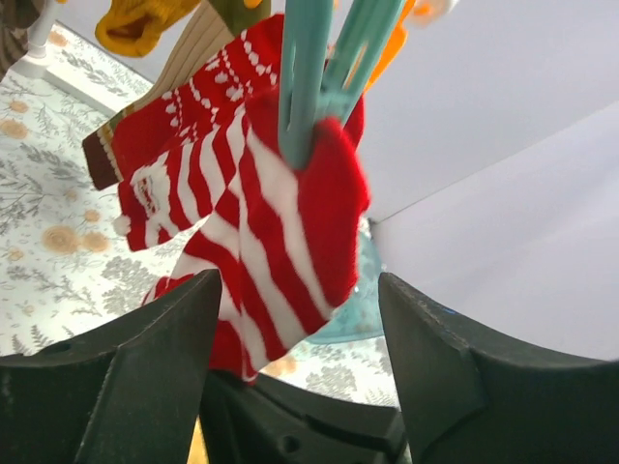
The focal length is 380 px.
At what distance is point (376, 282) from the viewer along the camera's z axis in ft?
3.258

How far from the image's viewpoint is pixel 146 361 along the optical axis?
3.24 inches

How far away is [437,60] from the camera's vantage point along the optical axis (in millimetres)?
717

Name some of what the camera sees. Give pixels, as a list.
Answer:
- red-and-white striped sock (281, 242)
- teal clip (305, 82)

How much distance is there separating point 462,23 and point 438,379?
0.754m

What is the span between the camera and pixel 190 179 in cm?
30.7

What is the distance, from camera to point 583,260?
73.4 centimetres

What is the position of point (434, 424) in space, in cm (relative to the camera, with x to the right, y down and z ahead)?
(2.9, 4.2, 8.3)

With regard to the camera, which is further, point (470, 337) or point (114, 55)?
point (114, 55)

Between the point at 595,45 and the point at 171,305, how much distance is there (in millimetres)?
918

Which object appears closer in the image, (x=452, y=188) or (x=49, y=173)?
(x=49, y=173)

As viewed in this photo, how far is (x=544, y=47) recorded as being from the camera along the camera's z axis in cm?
70.5

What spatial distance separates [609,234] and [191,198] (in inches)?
31.38

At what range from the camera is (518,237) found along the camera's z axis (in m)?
0.840

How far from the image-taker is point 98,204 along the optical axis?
1.722 ft

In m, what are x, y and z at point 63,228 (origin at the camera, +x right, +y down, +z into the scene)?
(-0.303, -0.009, 0.478)

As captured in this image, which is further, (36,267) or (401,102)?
(401,102)

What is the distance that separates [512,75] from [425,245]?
1.432ft
